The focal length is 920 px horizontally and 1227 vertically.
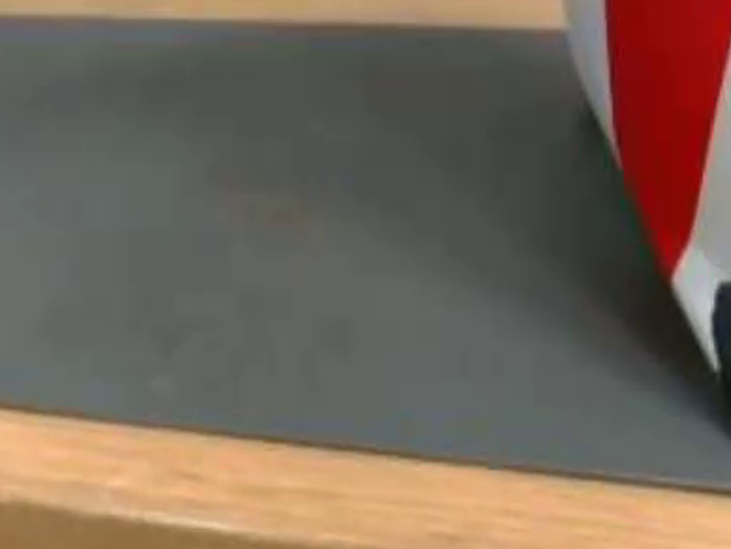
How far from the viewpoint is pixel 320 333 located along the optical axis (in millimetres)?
314

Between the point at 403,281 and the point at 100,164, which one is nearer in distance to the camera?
the point at 403,281

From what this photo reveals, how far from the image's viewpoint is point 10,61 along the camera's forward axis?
22.13 inches

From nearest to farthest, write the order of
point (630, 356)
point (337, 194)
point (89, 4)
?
point (630, 356), point (337, 194), point (89, 4)

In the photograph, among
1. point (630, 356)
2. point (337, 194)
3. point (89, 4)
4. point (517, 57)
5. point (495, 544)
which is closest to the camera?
point (495, 544)

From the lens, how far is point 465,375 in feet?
0.980

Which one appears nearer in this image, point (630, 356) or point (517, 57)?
point (630, 356)

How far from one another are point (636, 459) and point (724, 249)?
50 millimetres

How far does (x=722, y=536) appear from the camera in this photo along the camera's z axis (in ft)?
0.817

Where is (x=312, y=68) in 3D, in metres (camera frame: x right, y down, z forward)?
(-0.032, -0.091, 0.544)

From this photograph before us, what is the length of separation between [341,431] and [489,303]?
82mm

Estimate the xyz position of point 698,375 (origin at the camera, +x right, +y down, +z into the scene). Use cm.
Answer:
(10.4, 2.4, 30.1)

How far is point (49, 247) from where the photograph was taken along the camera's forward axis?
1.177 feet

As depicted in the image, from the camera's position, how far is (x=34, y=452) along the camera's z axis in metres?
0.266

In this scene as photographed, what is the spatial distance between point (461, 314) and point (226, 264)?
0.091m

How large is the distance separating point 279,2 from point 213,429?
17.69 inches

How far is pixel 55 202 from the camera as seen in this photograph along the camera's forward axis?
391mm

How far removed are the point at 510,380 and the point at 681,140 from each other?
7.3cm

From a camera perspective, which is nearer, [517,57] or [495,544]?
[495,544]

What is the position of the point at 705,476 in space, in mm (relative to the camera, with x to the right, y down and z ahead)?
(93, 42, 263)

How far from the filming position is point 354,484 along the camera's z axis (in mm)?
260

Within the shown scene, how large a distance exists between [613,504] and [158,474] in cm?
12.7

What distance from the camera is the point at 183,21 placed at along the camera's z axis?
637 mm
